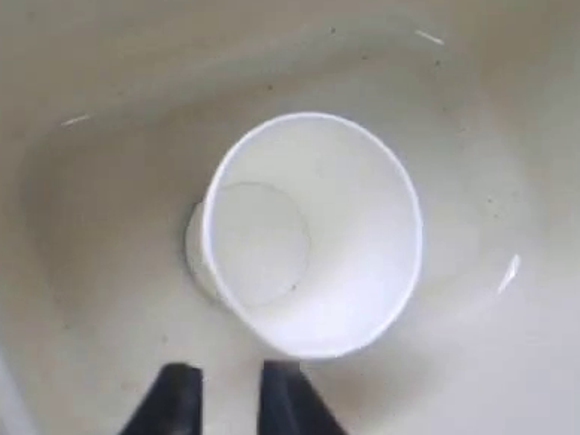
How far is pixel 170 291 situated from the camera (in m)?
0.292

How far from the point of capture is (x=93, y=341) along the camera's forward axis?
0.925 feet

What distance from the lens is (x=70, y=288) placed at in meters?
0.281

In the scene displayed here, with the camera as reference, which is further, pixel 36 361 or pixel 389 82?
pixel 389 82

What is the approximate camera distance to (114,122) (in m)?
0.289

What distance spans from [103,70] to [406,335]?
0.167 metres

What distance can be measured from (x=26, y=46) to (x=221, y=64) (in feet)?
0.328

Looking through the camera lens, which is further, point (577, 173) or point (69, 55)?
point (577, 173)

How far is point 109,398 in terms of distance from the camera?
11.11 inches

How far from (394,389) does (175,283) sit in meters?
0.103

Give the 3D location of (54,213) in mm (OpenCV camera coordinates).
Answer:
(-92, -1, 280)

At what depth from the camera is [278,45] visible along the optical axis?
1.005 feet

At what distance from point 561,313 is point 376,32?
0.141 metres

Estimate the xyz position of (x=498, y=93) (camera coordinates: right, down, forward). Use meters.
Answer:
(0.092, -0.055, 0.334)

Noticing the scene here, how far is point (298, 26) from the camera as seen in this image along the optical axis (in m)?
0.303

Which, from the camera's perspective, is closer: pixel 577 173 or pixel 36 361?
pixel 36 361

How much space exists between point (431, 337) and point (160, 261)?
0.121m

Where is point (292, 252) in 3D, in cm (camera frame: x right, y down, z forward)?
(0.1, 1.5, 30.8)

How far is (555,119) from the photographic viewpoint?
0.319 metres

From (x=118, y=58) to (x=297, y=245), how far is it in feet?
0.344

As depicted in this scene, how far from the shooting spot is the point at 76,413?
10.95 inches
